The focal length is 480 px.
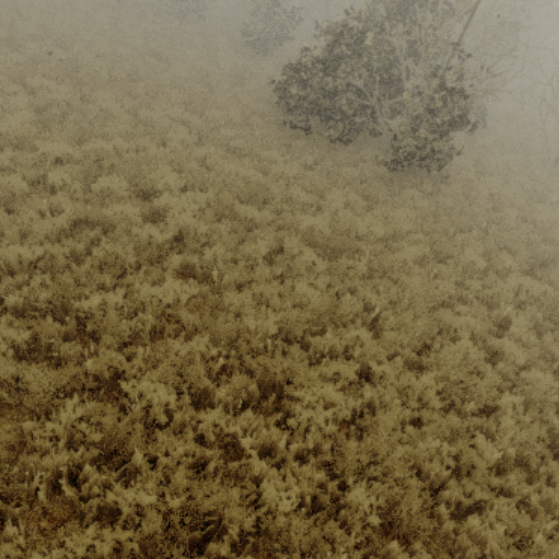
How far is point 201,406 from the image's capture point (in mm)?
6109

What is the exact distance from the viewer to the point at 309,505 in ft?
16.5

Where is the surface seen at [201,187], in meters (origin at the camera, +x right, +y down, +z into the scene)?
(-1.66, -2.01, 10.62)

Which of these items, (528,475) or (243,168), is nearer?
(528,475)

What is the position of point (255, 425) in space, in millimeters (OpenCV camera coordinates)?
(-252, 1668, 5628)

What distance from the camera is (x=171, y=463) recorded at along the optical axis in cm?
522

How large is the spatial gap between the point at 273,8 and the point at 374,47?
11014 millimetres

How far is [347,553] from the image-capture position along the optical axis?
171 inches

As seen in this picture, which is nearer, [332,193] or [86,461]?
[86,461]

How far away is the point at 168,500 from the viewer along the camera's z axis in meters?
4.43

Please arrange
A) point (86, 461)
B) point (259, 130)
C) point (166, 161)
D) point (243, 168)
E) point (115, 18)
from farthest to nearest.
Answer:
point (115, 18), point (259, 130), point (243, 168), point (166, 161), point (86, 461)

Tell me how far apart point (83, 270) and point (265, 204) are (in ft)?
15.3

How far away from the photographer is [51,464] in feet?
15.9

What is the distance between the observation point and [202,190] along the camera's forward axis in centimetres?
1064

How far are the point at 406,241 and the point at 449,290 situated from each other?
1.78 meters

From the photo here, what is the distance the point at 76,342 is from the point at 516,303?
8094mm

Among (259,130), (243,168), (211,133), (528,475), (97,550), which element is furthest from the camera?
(259,130)

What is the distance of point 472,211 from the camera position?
1258 cm

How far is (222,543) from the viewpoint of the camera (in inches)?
187

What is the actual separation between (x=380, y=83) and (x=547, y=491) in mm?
12142

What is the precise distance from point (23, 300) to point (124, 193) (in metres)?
3.14

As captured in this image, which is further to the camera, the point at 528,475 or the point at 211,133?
the point at 211,133

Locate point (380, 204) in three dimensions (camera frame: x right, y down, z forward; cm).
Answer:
(266, -198, 1233)
